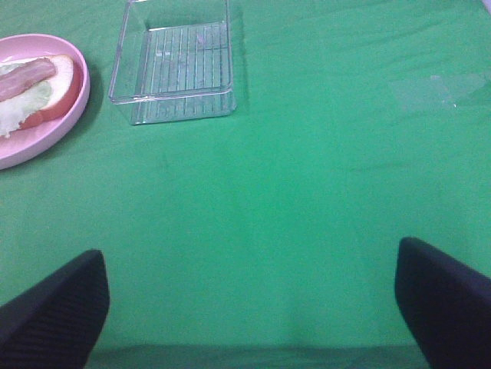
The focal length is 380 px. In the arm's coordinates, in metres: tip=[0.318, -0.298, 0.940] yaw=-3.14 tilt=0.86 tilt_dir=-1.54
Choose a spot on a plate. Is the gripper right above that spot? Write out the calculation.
Plate: pixel (24, 144)
Going straight down, the gripper lands at: (247, 337)
Error right in the image ≈ -0.244 m
Error up in the image ≈ 0.199 m
Image right, in the arm's axes = (cos(yaw), sin(yaw)) = (cos(-3.14), sin(-3.14)) = (-1.000, -0.002)
Image up, in the arm's axes = (-sin(yaw), cos(yaw)) = (0.002, -1.000)
Move = error right × image right + error up × image up = -0.244 × (-1.000, -0.002) + 0.199 × (0.002, -1.000) = (0.244, -0.199) m
Target = tip + move = (0.318, -0.298) + (0.244, -0.199) = (0.562, -0.497) m
Distance to move = √(0.244² + (-0.199)²) = 0.315 m
Lined up (within 0.02 m)? 0.315 ≥ 0.02, so no
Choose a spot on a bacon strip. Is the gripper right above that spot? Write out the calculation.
Bacon strip: pixel (21, 78)
Going straight down, the gripper lands at: (247, 337)
Error right in the image ≈ -0.260 m
Error up in the image ≈ 0.276 m
Image right, in the arm's axes = (cos(yaw), sin(yaw)) = (cos(-3.14), sin(-3.14)) = (-1.000, -0.002)
Image up, in the arm's axes = (-sin(yaw), cos(yaw)) = (0.002, -1.000)
Move = error right × image right + error up × image up = -0.260 × (-1.000, -0.002) + 0.276 × (0.002, -1.000) = (0.261, -0.275) m
Target = tip + move = (0.318, -0.298) + (0.261, -0.275) = (0.579, -0.573) m
Distance to move = √(0.261² + (-0.275)²) = 0.379 m
Lined up (within 0.02 m)? 0.379 ≥ 0.02, so no
